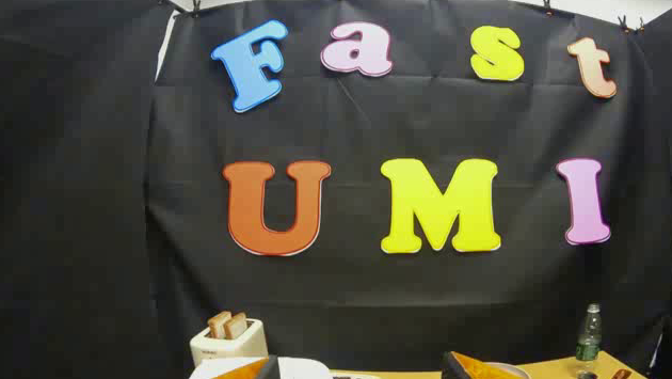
The image puts the surface at (259, 159) at a depth of 96.3 centimetres.
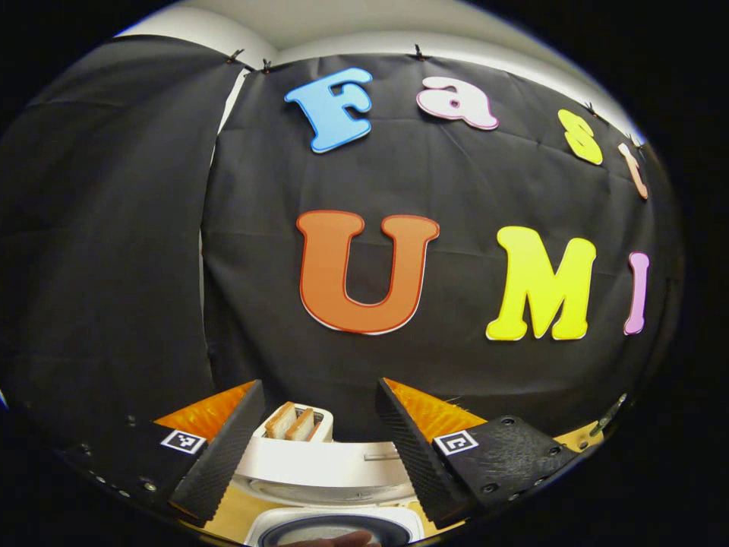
The image puts the surface at (449, 381) at a depth of 48.3 centimetres.
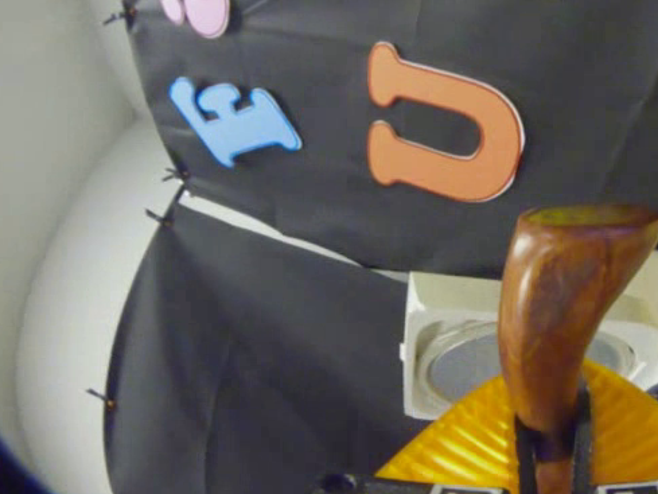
The image puts the surface at (259, 119) at a depth of 83.0 centimetres.
